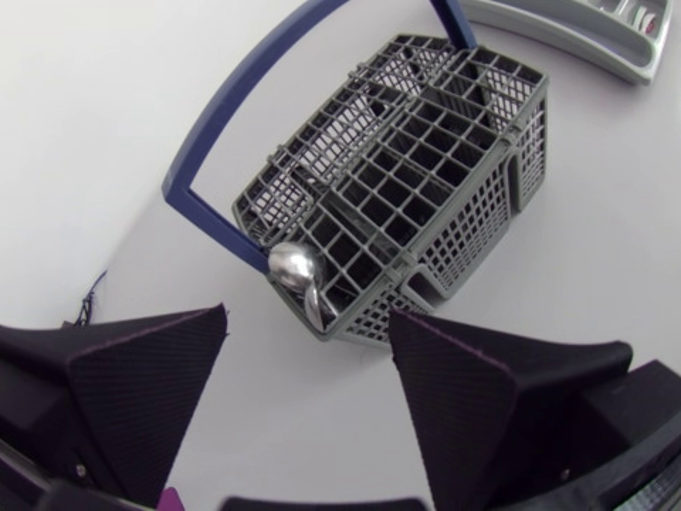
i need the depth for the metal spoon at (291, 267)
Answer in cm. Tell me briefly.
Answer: Maybe 16.9cm.
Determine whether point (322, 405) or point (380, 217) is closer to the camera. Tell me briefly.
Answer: Point (380, 217) is closer.
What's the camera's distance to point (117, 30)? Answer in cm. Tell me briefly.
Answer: Roughly 36.8cm from the viewpoint.
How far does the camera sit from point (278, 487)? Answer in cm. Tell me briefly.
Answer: 26.2cm from the camera.
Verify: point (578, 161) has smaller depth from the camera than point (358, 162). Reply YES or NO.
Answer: NO
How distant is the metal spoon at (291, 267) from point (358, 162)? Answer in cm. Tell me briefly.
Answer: I get 8.2cm.
